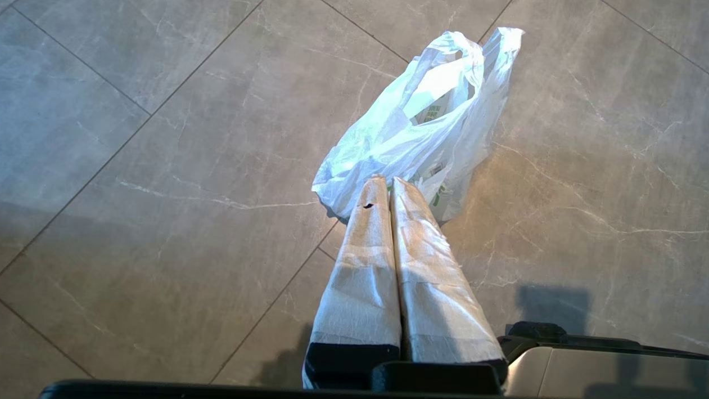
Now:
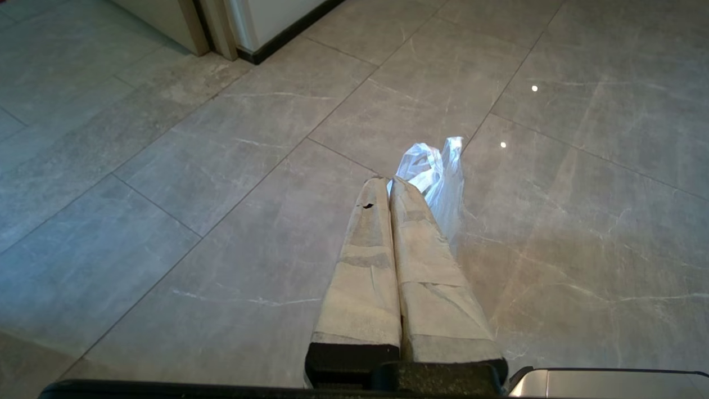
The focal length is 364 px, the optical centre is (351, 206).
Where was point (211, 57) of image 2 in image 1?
out of view
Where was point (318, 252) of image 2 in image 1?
[297, 146]
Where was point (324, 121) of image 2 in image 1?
out of view
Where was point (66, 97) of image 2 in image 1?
out of view
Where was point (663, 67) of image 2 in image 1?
out of view
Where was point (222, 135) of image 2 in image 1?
out of view
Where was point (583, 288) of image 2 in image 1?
[596, 215]
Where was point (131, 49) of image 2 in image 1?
out of view
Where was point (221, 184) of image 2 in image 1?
[171, 40]
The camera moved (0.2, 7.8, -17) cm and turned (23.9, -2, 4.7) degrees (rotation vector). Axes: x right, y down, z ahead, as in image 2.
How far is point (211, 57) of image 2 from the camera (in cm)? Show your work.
In image 1: out of view, so can't triangulate
Depth ≈ 130.5 cm
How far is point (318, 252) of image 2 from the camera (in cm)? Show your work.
In image 1: (297, 146)
Lens distortion: small
Without the rotation = (297, 146) rotated by (-23.9, 2, -4.7) degrees = (311, 304)
Parallax in y = 304 - 252 = 52 px
Pixels from centre = 304 - 206 = 98 px
Depth = (focal length * move down - pixels from centre * move ahead) / parallax = (364 * 7.8 - 98 * (-17)) / 52 = (2839.2 - (-1666)) / 52 = 4505.2 / 52 = 86.6 cm
